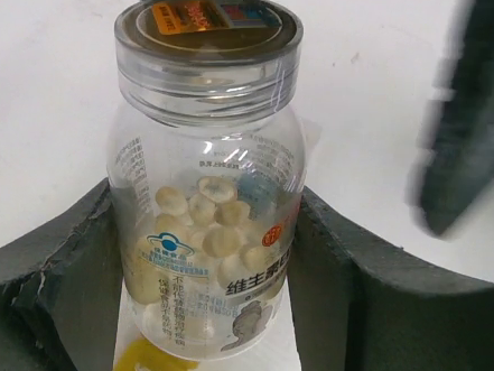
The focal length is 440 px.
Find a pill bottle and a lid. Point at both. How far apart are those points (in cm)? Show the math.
Pill bottle: pixel (205, 145), depth ≈ 9.2 cm
Lid: pixel (205, 58), depth ≈ 8.0 cm
Difference across the image ≈ 1.6 cm
Depth difference = 9.2 − 8.0 = 1.2 cm
Straight-line distance = √(difference across the image² + depth difference²) = √(1.6² + 1.2²) = 2.0 cm
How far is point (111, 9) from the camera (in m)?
0.46
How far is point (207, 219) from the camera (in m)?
0.10
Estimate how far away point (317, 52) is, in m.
0.43
